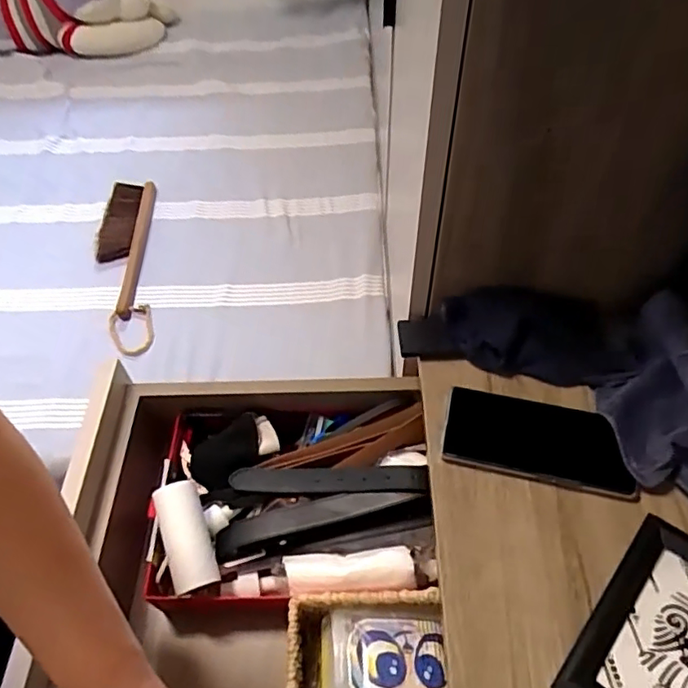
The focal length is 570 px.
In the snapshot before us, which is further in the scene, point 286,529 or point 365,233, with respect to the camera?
point 365,233

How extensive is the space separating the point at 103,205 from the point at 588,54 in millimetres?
995

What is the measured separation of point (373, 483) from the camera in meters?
0.556

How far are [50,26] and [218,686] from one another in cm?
157.5

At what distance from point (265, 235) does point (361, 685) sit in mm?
825

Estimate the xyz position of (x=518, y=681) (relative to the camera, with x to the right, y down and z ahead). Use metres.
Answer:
(0.124, 0.239, 0.407)

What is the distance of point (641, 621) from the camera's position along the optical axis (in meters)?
0.413

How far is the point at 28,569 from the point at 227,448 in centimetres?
25.8

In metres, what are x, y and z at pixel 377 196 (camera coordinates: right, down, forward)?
(0.063, -0.283, 1.103)

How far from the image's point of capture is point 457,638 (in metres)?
0.425

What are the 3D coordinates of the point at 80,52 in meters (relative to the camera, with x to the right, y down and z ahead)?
(-0.675, -0.746, 1.471)

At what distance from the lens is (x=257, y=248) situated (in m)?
1.107

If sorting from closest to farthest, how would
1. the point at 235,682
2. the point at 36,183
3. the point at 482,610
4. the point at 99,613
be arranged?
the point at 99,613, the point at 482,610, the point at 235,682, the point at 36,183

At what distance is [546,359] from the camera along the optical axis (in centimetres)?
55.2

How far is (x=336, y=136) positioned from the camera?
1217 millimetres

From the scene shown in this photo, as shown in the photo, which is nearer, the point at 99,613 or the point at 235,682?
the point at 99,613

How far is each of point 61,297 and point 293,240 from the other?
0.427 m

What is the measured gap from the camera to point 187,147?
1.197 metres

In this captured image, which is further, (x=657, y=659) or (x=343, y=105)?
(x=343, y=105)

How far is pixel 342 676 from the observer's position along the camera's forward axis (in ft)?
1.546

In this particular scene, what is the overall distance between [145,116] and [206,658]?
4.100ft

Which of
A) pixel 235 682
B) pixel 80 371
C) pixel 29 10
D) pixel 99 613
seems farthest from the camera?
pixel 29 10

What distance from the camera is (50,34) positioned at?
1.456m
